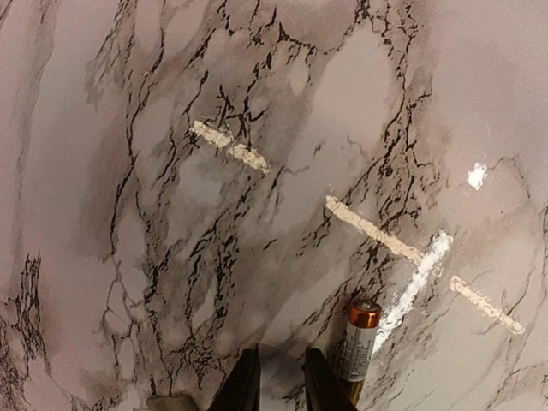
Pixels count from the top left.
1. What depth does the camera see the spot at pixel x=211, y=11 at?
Approximately 3.3 in.
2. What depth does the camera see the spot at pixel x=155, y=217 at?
Approximately 3.6 in.
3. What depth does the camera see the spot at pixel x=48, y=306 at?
Approximately 4.0 in.
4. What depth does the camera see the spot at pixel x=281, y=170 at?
Approximately 3.5 in.
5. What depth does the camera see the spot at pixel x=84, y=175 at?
Approximately 3.7 in.
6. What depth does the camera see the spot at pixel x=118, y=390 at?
Approximately 4.1 in.
